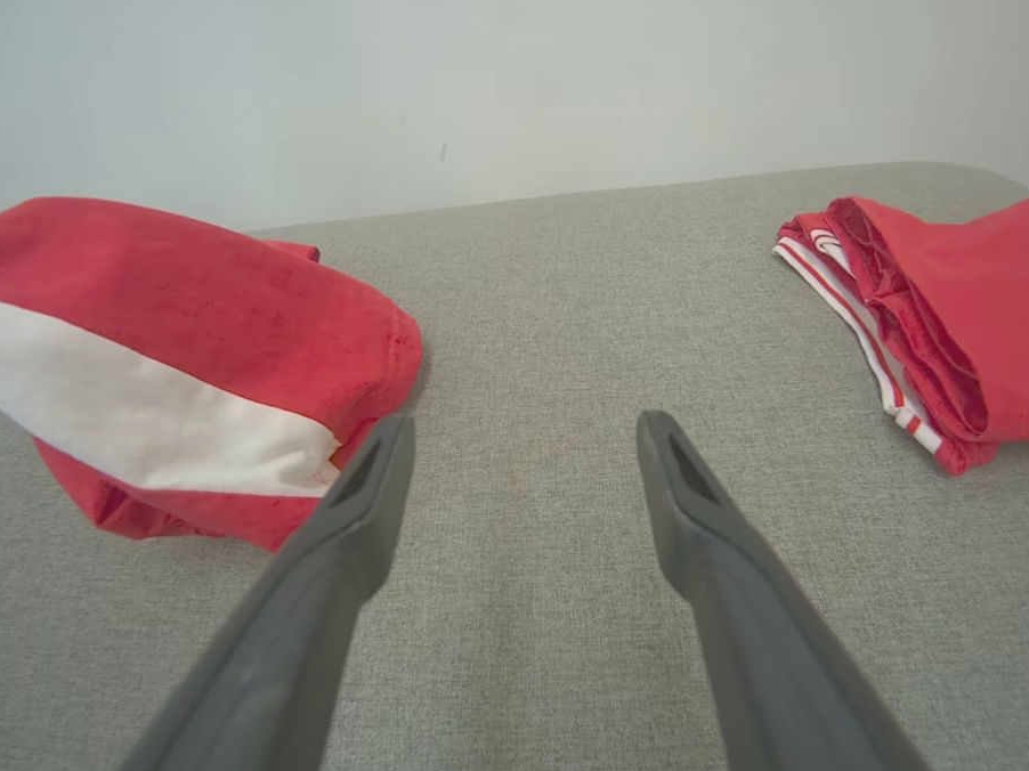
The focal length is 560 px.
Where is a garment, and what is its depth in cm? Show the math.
Pixel: (196, 364)
Edge pixels: (47, 462), (225, 230)
Span in pixels = sqrt((225 - 47)^2 + (462 - 230)^2) = 292 px
Physical span: about 9.7 cm
Depth = focal length * physical span / span in pixels = 560 * 9.7 / 292 = 18.6 cm
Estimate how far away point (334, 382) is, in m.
0.219
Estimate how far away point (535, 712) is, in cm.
17.3
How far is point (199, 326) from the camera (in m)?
0.186
